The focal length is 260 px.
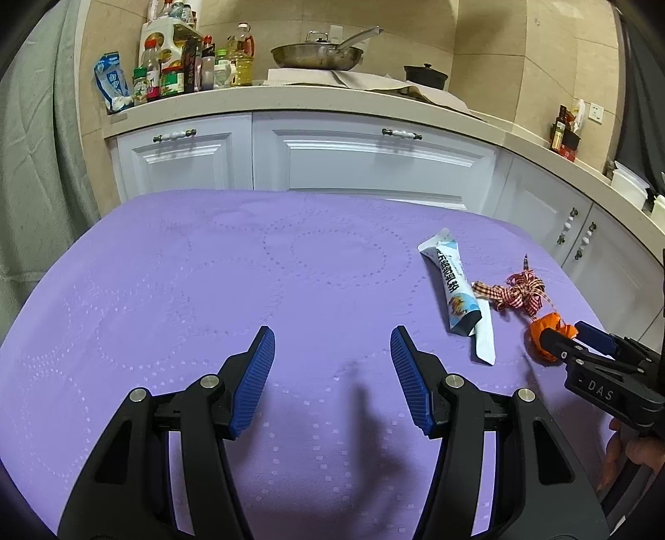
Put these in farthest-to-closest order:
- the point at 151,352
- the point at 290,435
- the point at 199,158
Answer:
the point at 199,158, the point at 151,352, the point at 290,435

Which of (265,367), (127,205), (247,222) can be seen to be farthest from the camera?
(127,205)

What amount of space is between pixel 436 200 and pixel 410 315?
697mm

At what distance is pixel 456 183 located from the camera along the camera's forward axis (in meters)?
0.767

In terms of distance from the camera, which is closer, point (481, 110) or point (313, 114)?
point (313, 114)

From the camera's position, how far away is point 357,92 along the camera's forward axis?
52.3cm

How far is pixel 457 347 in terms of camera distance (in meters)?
0.187

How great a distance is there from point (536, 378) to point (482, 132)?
777mm

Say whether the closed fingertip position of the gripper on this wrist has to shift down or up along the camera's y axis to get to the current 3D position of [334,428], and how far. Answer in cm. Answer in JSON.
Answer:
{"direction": "down", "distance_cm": 6.1}

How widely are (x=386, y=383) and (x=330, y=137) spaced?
61.5 cm

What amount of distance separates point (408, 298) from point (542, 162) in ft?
2.377

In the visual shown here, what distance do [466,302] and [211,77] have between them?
0.786m

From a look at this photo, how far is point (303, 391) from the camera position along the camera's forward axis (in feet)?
0.499

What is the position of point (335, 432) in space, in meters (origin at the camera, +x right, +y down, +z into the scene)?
(0.001, 0.098, 0.132)

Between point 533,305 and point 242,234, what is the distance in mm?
337

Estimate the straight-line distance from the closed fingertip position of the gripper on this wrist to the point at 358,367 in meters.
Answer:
0.055

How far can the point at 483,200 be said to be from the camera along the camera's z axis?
2.740 feet

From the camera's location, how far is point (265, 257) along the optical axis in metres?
0.257

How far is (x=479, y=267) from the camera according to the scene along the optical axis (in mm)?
278

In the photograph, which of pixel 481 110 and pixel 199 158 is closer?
pixel 199 158

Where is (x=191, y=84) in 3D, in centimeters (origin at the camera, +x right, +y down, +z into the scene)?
(-38.5, -49.7, 47.8)

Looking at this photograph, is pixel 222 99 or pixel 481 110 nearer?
pixel 222 99

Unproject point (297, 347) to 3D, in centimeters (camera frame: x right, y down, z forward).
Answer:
(-2.7, 5.6, 17.9)

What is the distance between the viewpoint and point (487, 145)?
0.681 metres

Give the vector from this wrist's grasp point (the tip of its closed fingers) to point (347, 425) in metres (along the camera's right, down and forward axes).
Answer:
(0.008, 0.061, 0.005)

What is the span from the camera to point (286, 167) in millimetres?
634

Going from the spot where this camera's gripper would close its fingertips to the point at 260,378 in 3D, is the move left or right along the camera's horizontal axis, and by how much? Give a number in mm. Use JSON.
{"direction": "left", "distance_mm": 30}
